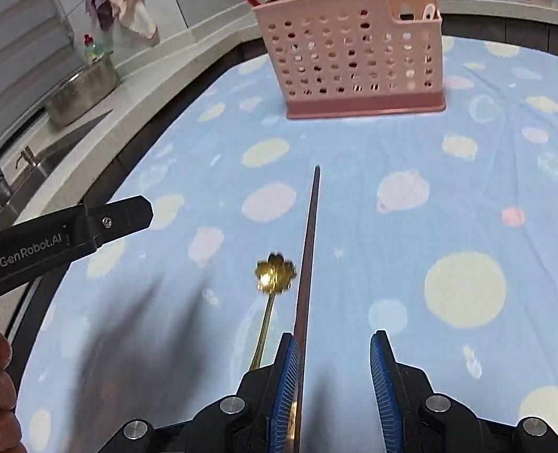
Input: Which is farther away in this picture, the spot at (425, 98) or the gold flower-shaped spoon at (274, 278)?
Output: spot at (425, 98)
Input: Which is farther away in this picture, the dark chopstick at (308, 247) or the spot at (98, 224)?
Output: dark chopstick at (308, 247)
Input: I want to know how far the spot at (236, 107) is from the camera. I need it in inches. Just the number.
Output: 17.6
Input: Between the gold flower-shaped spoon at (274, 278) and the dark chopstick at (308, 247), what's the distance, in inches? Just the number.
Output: 1.4
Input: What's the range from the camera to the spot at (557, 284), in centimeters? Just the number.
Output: 14.1
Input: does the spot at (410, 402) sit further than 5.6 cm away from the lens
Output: Yes
